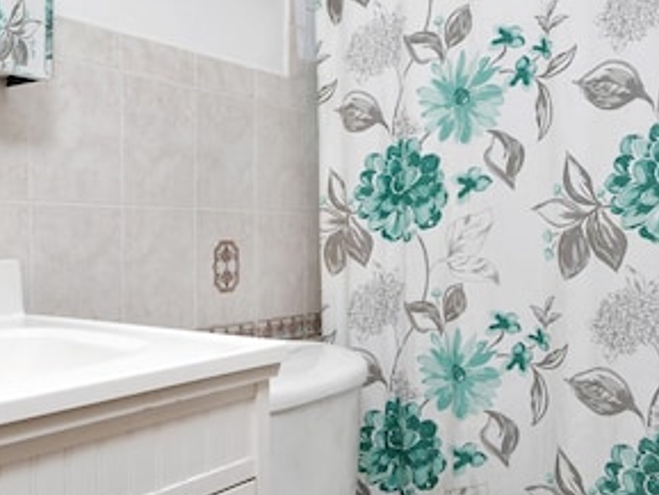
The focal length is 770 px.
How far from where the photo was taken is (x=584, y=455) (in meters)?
1.36

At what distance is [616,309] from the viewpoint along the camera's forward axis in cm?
132

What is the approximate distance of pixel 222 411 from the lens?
86 centimetres

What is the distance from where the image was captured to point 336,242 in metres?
1.64

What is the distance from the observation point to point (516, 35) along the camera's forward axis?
1.40 meters

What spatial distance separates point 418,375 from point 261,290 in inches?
14.4

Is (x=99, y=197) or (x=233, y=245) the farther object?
(x=233, y=245)

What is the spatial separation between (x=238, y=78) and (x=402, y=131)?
1.15 feet

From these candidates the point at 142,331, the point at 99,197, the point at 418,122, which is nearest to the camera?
the point at 142,331

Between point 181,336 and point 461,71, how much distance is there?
2.63 feet

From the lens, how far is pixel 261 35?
1621mm

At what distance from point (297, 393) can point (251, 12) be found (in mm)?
839

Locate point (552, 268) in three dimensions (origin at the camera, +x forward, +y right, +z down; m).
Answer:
(1.38, 0.40, 0.04)

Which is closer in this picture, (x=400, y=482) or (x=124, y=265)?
(x=124, y=265)

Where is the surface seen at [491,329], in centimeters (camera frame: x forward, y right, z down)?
(145, 30, 15)

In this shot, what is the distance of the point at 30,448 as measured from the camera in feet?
2.16

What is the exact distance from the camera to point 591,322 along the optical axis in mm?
1342

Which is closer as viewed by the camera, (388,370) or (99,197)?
(99,197)

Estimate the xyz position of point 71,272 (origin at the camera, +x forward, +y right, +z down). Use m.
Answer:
(1.22, -0.41, 0.04)

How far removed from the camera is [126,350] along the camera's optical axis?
931 millimetres

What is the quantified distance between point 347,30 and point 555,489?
0.99 m

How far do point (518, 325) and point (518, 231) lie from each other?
17cm

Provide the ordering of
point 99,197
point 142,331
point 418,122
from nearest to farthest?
point 142,331
point 99,197
point 418,122
